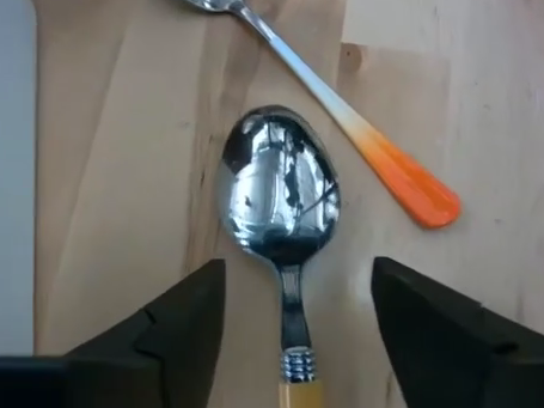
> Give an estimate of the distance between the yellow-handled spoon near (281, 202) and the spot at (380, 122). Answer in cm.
Roughly 5.1 centimeters.
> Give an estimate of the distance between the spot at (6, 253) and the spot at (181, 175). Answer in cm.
Roughly 5.5 centimeters.
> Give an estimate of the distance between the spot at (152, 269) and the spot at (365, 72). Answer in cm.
Roughly 9.7 centimeters.
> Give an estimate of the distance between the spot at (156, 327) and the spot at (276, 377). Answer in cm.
Roughly 6.1 centimeters.
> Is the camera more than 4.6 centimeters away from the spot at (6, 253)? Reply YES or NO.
YES.
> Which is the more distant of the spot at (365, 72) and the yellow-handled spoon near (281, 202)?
The spot at (365, 72).
